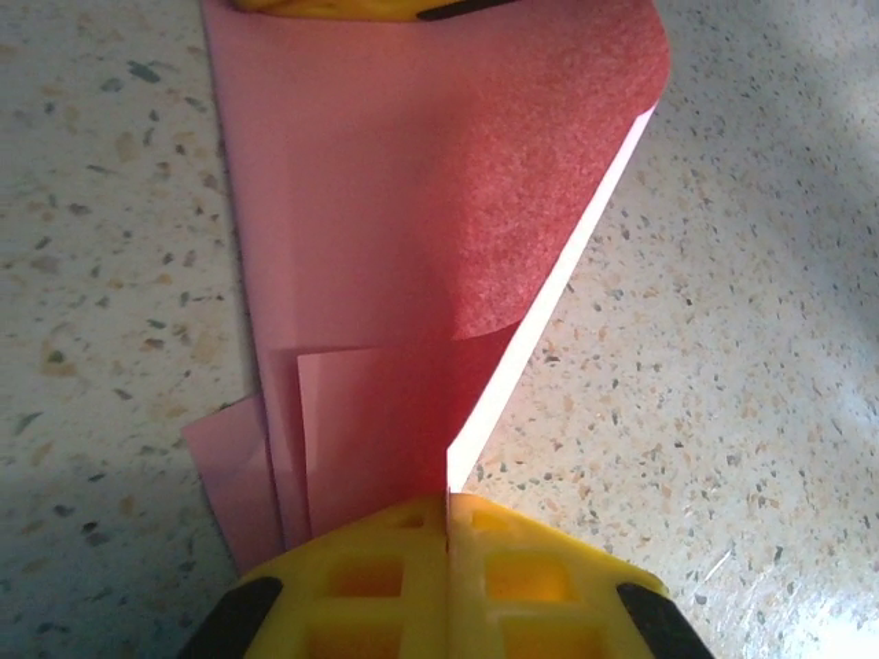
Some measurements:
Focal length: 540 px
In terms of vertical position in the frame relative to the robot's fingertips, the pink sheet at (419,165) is further up.
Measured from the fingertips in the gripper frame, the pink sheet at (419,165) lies 7 millimeters left, 52 millimeters up and 52 millimeters forward.
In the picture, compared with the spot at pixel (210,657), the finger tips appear higher.
